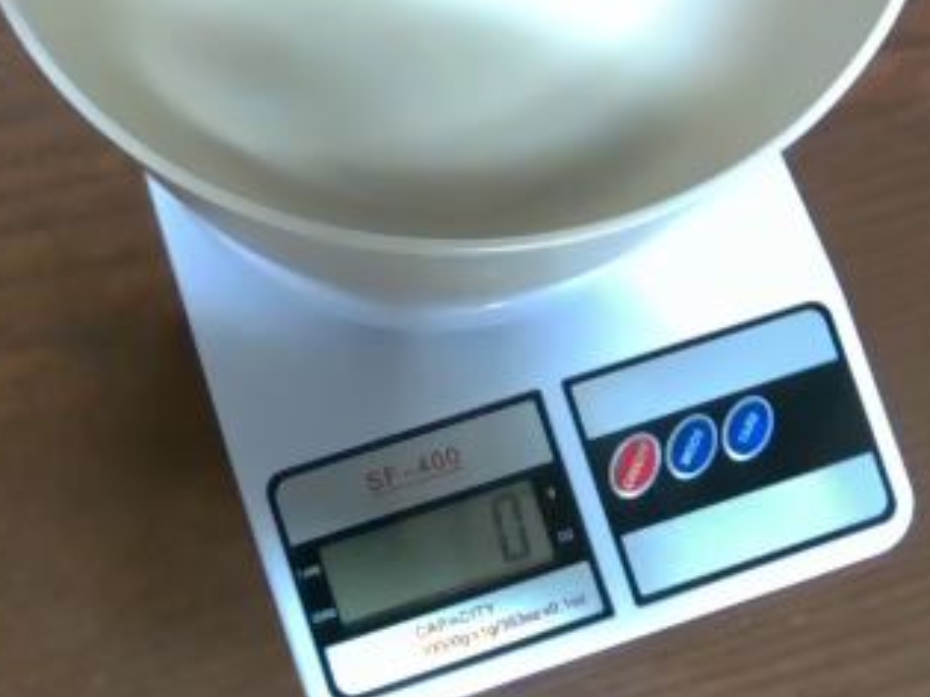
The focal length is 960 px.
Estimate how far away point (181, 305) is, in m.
0.250
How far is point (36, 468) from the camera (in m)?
0.242
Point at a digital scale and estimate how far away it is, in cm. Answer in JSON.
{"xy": [556, 476], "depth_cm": 22.4}
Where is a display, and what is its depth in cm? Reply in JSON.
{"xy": [473, 541], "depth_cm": 22.2}
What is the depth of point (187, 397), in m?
0.246
